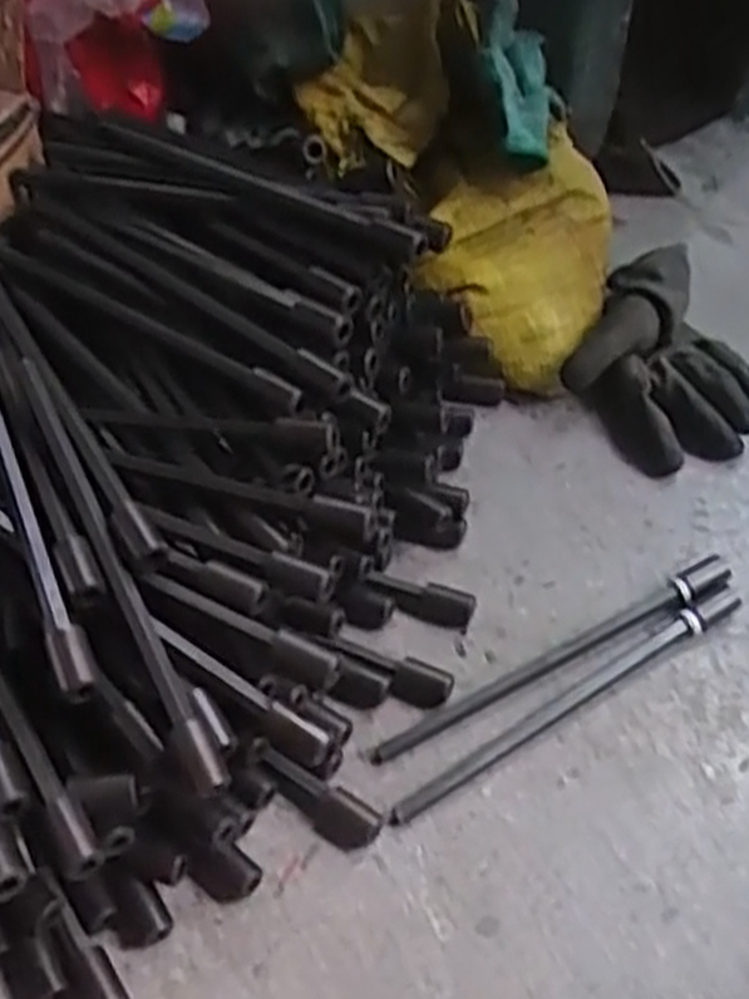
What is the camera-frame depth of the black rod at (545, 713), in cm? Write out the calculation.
Edge pixels: (390, 815), (735, 593)
Real size across the line of sight ≈ 22.0 cm
Size in pixels = √((735 − 390)² + (815 − 593)²) = 410 px
Focal length ≈ 1000 px
Depth = focal length × real size / size in pixels = 1000 × 22.0 / 410 = 53.7 cm
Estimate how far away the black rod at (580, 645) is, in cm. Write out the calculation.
Edge pixels: (375, 763), (727, 563)
Real size across the line of sight ≈ 22.5 cm
Size in pixels = √((727 − 375)² + (763 − 563)²) = 405 px
Depth = focal length × real size / size in pixels = 1000 × 22.5 / 405 = 55.6 cm
